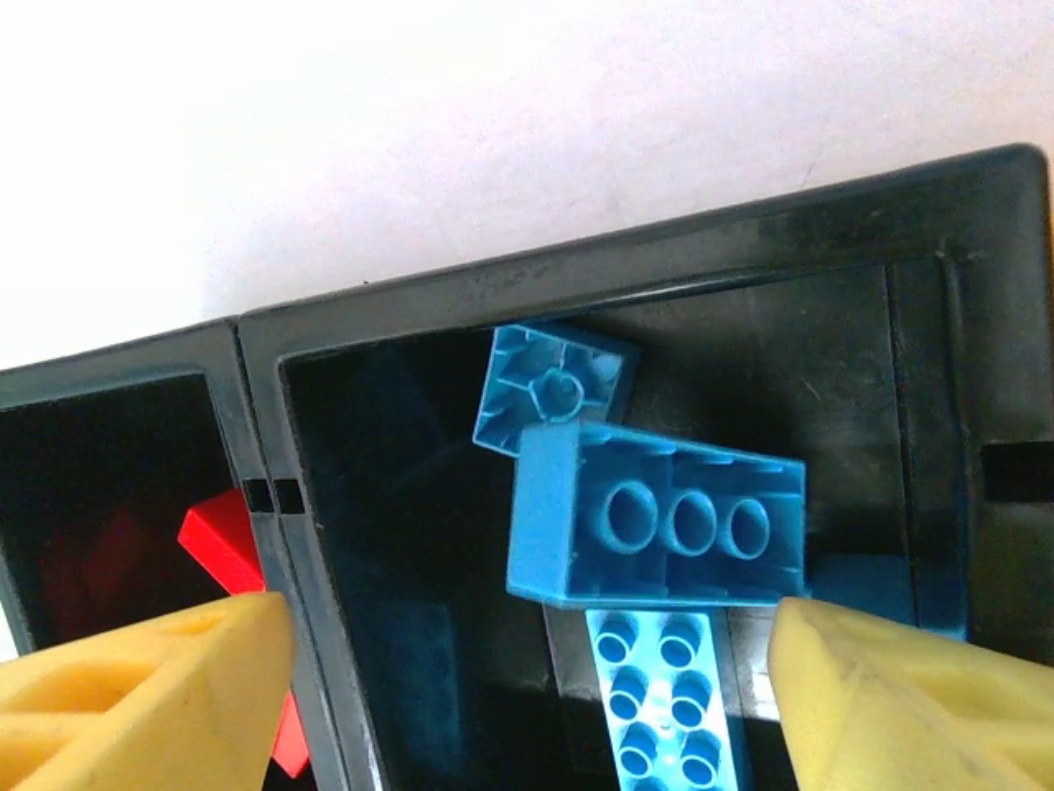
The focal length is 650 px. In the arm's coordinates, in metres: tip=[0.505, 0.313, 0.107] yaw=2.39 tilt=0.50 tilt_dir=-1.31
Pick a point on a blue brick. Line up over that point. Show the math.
Blue brick: pixel (659, 528)
Spot straight below the gripper: (608, 537)
Error right in the picture ≈ 0.008 m
Error up in the picture ≈ 0.000 m
Picture right, in the arm's axes = (cos(yaw), sin(yaw)) = (cos(2.39), sin(2.39)) = (-0.731, 0.683)
Picture up, in the arm's axes = (-sin(yaw), cos(yaw)) = (-0.683, -0.731)
Move = error right × picture right + error up × picture up = 0.008 × (-0.731, 0.683) + 0.000 × (-0.683, -0.731) = (-0.006, 0.005) m
Goal = tip + move = (0.505, 0.313) + (-0.006, 0.005) = (0.499, 0.318) m
Length of the move = √((-0.006)² + 0.005²) = 0.008 m
Lined up before moving (within 0.02 m)? 0.008 < 0.02, so yes
